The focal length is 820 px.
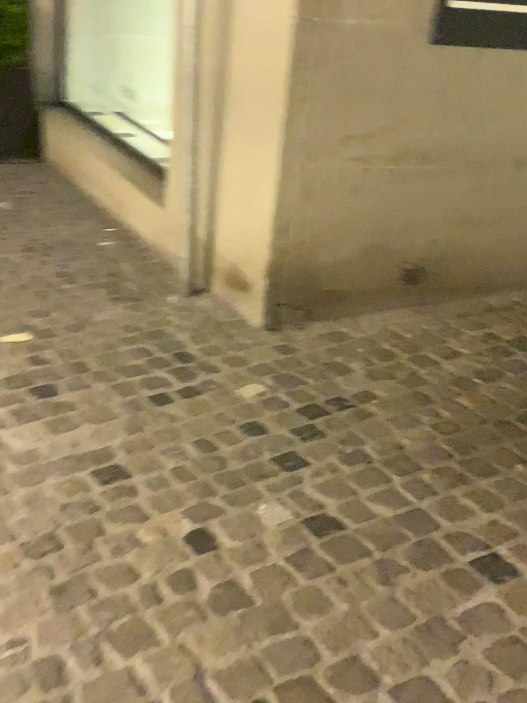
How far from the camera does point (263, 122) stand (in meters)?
2.89

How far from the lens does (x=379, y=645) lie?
1.63 meters

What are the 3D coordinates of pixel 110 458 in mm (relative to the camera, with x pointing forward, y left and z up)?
(2232, 417, -292)

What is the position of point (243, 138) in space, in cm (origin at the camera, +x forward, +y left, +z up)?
(302, 7, 77)

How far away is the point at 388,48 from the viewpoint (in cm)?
279

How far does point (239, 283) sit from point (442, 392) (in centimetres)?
95

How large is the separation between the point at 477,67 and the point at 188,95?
112cm

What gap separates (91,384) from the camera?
8.70 ft

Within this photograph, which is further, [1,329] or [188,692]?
[1,329]

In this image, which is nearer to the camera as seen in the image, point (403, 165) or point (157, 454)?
point (157, 454)

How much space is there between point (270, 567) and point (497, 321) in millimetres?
1678

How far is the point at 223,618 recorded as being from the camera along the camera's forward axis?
5.53 ft

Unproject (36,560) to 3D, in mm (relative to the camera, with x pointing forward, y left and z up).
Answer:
(1830, 511, -470)

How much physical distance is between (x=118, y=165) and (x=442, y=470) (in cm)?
310

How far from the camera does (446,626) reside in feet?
5.55

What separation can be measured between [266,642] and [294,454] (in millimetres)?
712

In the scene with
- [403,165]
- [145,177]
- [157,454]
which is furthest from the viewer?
[145,177]

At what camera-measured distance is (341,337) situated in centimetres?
302

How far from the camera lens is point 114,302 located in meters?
3.33

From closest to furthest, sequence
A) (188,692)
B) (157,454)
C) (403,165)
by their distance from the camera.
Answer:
(188,692)
(157,454)
(403,165)

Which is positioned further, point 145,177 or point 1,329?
point 145,177

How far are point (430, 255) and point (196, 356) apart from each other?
1.02 meters

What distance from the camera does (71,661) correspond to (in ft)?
5.11
